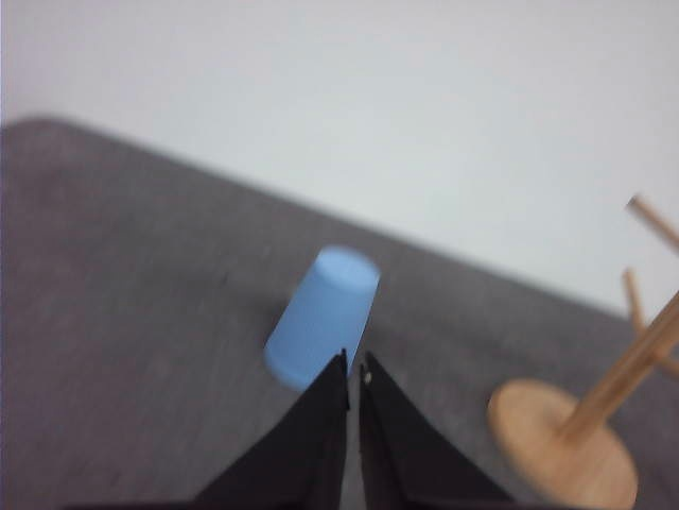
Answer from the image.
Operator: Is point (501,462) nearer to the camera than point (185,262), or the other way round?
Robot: Point (501,462)
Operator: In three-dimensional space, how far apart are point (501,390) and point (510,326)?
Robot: ~17.1 cm
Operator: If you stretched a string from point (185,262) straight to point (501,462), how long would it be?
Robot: ~37.1 cm
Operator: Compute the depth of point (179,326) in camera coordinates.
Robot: ~43.6 cm
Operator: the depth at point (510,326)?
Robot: ~67.1 cm
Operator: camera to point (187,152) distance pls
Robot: ~74.5 cm
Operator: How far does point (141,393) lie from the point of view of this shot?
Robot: ~36.3 cm
